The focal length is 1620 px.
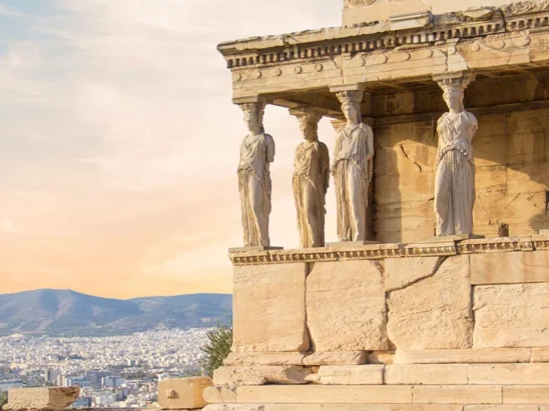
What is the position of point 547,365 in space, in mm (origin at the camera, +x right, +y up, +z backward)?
(2790, -1638, -16478)

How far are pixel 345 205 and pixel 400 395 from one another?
2.37 meters

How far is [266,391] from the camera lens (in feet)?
59.1

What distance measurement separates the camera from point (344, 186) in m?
18.2

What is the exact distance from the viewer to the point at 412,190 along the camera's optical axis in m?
20.4

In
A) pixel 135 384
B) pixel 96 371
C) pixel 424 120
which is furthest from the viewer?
pixel 96 371

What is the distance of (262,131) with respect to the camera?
1892cm

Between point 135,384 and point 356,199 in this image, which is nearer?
point 356,199

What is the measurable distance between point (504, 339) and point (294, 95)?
4022 millimetres

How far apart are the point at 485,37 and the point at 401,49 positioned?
3.23ft

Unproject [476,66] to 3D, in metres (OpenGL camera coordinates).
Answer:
(2.19, 1.51, -17.50)

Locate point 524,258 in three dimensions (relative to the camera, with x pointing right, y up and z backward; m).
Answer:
(2.62, -0.56, -16.90)

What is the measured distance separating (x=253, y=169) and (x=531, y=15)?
3735 millimetres

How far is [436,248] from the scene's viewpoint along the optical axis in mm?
17352

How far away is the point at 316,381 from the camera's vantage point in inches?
705

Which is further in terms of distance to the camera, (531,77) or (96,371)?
(96,371)

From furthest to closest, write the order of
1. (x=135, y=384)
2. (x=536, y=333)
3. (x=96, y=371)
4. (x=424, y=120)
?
(x=96, y=371), (x=135, y=384), (x=424, y=120), (x=536, y=333)

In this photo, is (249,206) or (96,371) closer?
(249,206)

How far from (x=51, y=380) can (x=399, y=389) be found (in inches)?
1066

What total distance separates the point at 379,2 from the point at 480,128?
235 cm

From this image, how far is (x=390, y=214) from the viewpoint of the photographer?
2059 cm

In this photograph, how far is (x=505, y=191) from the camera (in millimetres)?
19788

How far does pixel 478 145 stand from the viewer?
2004cm
